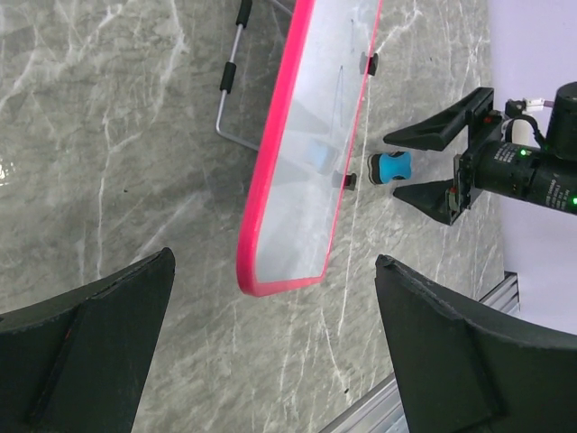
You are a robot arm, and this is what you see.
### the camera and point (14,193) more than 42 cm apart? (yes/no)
No

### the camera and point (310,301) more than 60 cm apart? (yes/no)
No

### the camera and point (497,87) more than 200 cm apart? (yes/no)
No

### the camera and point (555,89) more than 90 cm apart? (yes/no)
No

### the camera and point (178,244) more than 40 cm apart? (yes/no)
No

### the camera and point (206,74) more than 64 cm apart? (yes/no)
No

